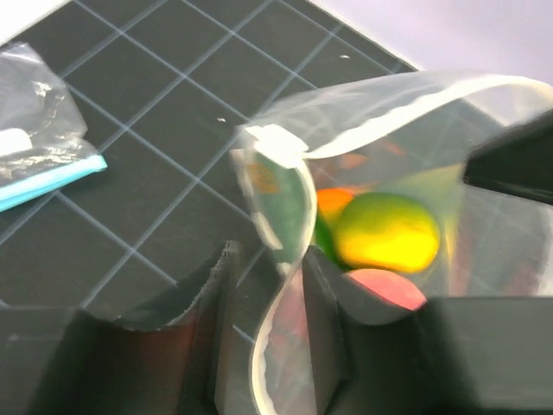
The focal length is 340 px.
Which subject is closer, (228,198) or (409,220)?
(409,220)

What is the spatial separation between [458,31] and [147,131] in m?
0.47

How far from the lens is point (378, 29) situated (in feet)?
1.74

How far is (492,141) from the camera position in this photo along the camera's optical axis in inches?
5.08

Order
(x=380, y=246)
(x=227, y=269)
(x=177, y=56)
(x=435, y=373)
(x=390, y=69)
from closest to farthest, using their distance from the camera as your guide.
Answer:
(x=435, y=373) < (x=227, y=269) < (x=380, y=246) < (x=177, y=56) < (x=390, y=69)

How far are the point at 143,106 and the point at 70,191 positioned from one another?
13.2 cm

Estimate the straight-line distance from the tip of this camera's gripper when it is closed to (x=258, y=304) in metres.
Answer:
0.22

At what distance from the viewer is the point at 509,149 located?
0.396ft

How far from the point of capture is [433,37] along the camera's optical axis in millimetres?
523

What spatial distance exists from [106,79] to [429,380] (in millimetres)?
479

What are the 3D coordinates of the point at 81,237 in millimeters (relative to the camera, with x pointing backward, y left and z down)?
(-347, 202, 29)

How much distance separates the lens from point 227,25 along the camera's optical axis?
48.0 centimetres

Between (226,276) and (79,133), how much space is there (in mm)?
337

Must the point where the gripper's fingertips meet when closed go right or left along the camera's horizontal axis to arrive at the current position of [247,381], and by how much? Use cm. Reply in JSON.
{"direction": "left", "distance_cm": 2.5}

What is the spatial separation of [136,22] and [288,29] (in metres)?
0.21

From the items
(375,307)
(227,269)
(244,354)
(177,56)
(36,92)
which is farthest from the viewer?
(177,56)

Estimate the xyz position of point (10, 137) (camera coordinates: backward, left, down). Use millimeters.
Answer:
(-356, 283, -76)

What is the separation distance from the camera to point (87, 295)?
32.9cm

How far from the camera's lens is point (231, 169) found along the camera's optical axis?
1.317ft

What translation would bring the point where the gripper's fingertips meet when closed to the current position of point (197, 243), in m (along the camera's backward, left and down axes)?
(-0.215, 0.082, 0.018)

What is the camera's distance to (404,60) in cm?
51.5

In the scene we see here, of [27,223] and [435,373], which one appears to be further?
[27,223]

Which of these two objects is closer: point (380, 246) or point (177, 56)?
point (380, 246)

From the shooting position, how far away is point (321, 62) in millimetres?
484

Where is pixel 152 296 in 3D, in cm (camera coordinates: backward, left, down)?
(-33.8, 12.5, 8.8)

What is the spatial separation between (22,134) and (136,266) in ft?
0.62

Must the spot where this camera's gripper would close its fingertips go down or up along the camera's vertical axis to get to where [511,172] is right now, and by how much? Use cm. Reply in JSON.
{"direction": "up", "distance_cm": 3.2}
